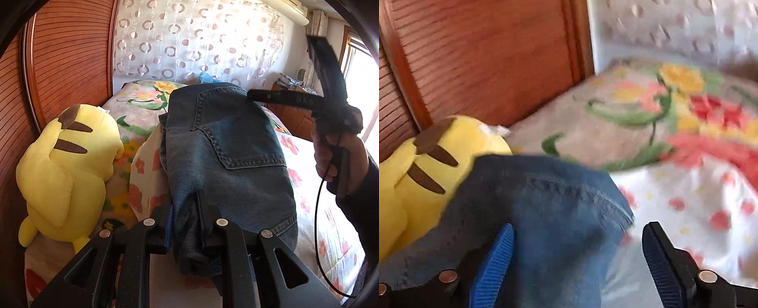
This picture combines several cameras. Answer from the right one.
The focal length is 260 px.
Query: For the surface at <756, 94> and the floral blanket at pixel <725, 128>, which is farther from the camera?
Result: In this photo, of the surface at <756, 94> and the floral blanket at pixel <725, 128>, the more distant one is the surface at <756, 94>.
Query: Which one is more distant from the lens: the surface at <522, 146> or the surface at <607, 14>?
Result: Seen from the camera, of the surface at <522, 146> and the surface at <607, 14> the further one is the surface at <607, 14>.
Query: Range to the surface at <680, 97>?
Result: The image puts the surface at <680, 97> at a depth of 0.864 metres.
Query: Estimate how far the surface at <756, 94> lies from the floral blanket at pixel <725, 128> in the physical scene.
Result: The Euclidean distance from the floral blanket at pixel <725, 128> to the surface at <756, 94> measures 0.342 metres.
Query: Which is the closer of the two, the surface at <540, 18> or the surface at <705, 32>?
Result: Measured from the camera, the closer of the surface at <540, 18> and the surface at <705, 32> is the surface at <540, 18>.
